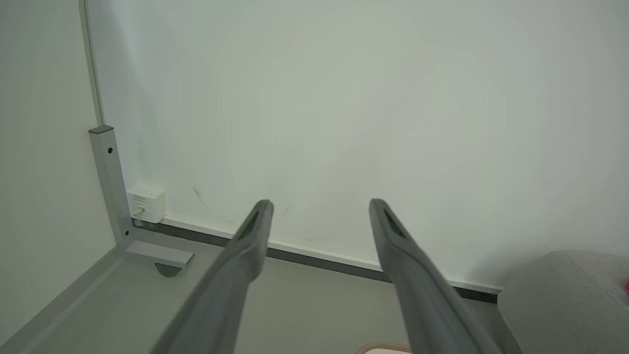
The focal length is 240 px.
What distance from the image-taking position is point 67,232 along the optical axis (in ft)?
1.51

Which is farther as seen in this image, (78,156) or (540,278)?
(540,278)

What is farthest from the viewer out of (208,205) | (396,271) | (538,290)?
(208,205)

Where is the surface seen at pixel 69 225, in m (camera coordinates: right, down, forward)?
(-0.500, 0.077, 0.461)

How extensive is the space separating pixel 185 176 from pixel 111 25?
0.39 metres

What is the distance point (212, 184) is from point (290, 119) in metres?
0.30

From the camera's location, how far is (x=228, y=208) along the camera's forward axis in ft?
2.35

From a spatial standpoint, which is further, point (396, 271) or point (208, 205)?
point (208, 205)

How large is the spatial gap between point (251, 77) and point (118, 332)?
0.65 metres

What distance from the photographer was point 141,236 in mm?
734

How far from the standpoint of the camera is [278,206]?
0.70 metres

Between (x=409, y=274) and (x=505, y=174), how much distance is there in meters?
0.69

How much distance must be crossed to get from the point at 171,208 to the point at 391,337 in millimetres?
738

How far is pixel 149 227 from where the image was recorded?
753 mm

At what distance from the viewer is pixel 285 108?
57.0cm

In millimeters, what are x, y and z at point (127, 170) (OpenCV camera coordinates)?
(-553, -51, 687)

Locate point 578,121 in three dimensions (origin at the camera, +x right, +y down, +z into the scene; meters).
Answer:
(0.609, -0.155, 0.517)

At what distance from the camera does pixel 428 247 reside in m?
0.72

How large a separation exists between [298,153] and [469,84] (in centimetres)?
41.7

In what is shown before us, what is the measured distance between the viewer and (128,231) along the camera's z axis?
0.60 metres

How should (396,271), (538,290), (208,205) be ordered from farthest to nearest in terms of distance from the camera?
(208,205) > (538,290) > (396,271)

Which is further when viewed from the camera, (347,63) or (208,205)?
(208,205)

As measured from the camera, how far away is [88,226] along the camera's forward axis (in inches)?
19.94
